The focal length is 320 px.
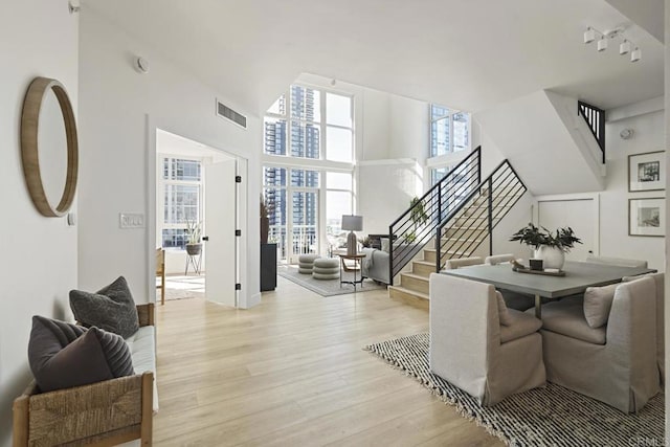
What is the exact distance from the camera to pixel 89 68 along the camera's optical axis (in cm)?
246

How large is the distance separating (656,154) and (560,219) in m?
1.42

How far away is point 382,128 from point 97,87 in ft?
28.7

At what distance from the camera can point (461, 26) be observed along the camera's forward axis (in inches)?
104

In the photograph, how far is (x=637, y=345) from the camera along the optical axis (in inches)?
81.8

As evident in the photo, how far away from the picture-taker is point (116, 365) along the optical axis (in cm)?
142

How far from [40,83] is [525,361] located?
3374mm

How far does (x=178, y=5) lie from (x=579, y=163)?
16.4ft

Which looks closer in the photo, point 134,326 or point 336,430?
point 336,430

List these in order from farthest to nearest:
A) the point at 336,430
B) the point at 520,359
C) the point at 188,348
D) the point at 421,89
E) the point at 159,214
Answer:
the point at 159,214 → the point at 421,89 → the point at 188,348 → the point at 520,359 → the point at 336,430

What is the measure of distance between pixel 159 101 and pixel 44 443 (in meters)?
2.75

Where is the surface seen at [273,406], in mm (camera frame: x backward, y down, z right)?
(-2188, 1245, -416)

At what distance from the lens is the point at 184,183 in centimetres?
775

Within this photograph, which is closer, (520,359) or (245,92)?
(520,359)

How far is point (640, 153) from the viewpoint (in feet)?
14.1

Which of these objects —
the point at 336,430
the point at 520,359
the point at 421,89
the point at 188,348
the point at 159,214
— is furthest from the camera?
the point at 159,214

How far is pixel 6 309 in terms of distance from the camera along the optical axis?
52.4 inches

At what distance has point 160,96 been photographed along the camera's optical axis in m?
3.06

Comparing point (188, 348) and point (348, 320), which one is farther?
point (348, 320)

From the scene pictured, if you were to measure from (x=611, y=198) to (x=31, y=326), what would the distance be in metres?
6.17

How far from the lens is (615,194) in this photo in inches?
177

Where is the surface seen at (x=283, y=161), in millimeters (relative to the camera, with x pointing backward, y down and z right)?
(-9070, -1740, -1460)

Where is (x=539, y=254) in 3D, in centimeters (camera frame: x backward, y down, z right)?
(-297, 29, 189)
